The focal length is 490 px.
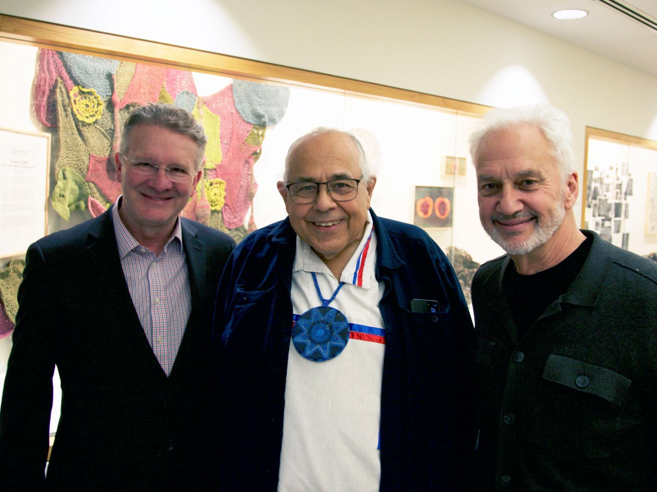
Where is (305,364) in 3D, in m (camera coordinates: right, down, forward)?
(-0.07, 0.35, 1.47)

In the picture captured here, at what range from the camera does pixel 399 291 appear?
153cm

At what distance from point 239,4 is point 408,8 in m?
1.38

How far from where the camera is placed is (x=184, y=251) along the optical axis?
5.69 feet

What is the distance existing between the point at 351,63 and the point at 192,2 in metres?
1.10

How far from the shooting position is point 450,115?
155 inches

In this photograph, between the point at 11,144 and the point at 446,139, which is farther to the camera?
the point at 446,139

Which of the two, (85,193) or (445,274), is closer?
(445,274)

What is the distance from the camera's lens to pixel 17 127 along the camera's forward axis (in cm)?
222

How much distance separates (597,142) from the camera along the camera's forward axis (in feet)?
17.6

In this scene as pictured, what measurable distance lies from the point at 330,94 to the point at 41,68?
5.40 ft

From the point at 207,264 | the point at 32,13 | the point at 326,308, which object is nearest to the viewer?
the point at 326,308

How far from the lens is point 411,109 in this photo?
3.69 metres

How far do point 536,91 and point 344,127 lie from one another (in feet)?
7.62

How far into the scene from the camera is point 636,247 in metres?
6.25

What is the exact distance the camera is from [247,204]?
2.94 meters

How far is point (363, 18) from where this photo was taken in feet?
10.9

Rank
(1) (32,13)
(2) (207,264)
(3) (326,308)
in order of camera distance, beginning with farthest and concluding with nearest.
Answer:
(1) (32,13) > (2) (207,264) > (3) (326,308)

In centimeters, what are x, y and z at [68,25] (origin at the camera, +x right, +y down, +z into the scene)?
(-118, -100, 225)

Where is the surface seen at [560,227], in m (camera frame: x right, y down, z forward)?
(0.67, -0.05, 1.42)

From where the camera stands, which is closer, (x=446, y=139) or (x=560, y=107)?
(x=446, y=139)

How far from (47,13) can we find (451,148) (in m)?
2.87

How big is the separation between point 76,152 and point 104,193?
0.75ft
